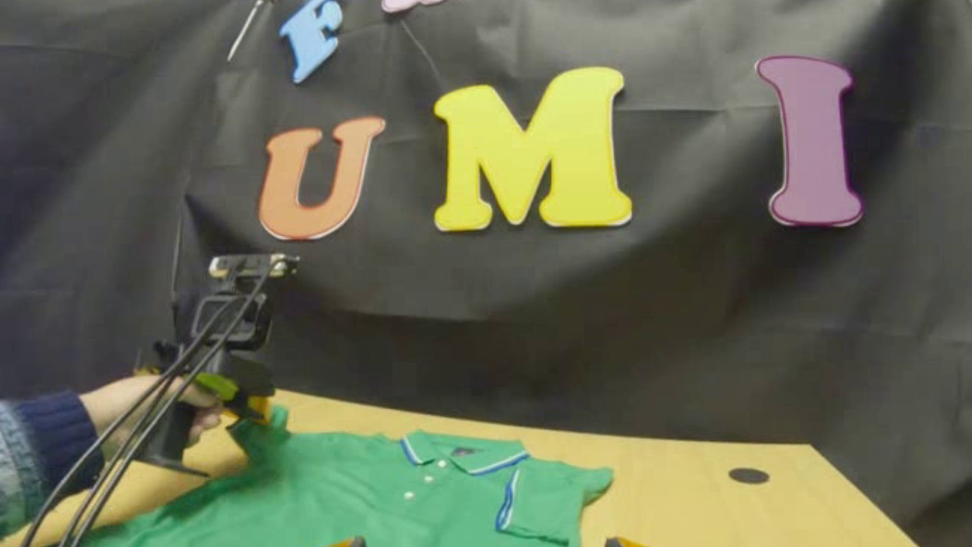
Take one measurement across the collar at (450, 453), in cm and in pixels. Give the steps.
Real size ~ 14.6 cm
Edges: (404, 448), (519, 461)
Apparent size = sqrt((519 - 404)**2 + (461 - 448)**2) = 116 px
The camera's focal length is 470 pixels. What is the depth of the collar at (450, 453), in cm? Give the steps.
Distance from the camera = focal length * real size / apparent size = 470 * 14.6 / 116 = 59.2 cm
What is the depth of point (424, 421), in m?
0.763
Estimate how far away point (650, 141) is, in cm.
62.4
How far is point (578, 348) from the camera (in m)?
0.727
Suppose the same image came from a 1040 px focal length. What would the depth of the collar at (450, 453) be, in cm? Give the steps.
Distance from the camera = focal length * real size / apparent size = 1040 * 14.6 / 116 = 130.9 cm
